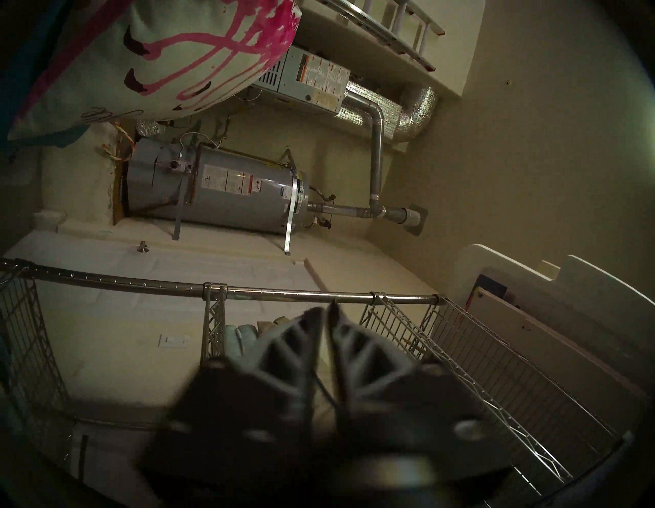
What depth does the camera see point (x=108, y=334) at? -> Point (x=108, y=334) sits about 80.9 centimetres away.
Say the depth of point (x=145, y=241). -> 155.0 centimetres.
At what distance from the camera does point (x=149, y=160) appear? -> About 157.0 centimetres from the camera.
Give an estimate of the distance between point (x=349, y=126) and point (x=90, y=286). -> 234.6 centimetres or so.
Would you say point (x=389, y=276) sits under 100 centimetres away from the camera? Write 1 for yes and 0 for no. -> 0
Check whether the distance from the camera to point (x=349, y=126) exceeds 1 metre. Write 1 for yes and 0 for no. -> 1
